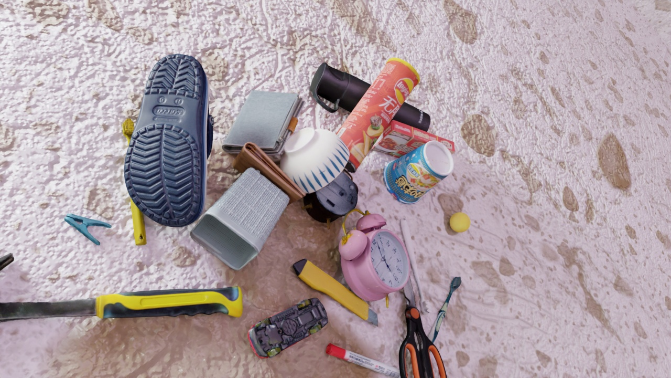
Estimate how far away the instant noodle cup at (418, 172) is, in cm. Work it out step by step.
Edge pixels: (386, 188), (451, 153)
Physical size across the line of sight ≈ 13.9 cm
Size in the image = √((451 − 386)² + (188 − 153)²) = 74 px
Focal length ≈ 480 px
Depth = focal length × physical size / size in the image = 480 × 13.9 / 74 = 90.2 cm
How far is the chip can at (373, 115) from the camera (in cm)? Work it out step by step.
Edge pixels: (415, 70), (346, 168)
Physical size across the line of sight ≈ 21.7 cm
Size in the image = √((415 − 346)² + (168 − 70)²) = 120 px
Depth = focal length × physical size / size in the image = 480 × 21.7 / 120 = 86.8 cm
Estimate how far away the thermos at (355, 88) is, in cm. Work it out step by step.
Edge pixels: (311, 80), (426, 130)
Physical size across the line of sight ≈ 24.5 cm
Size in the image = √((426 − 311)² + (130 − 80)²) = 125 px
Depth = focal length × physical size / size in the image = 480 × 24.5 / 125 = 94.1 cm
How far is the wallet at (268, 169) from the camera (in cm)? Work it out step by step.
Edge pixels: (239, 152), (301, 198)
Physical size across the line of sight ≈ 11.8 cm
Size in the image = √((301 − 239)² + (198 − 152)²) = 77 px
Depth = focal length × physical size / size in the image = 480 × 11.8 / 77 = 73.6 cm
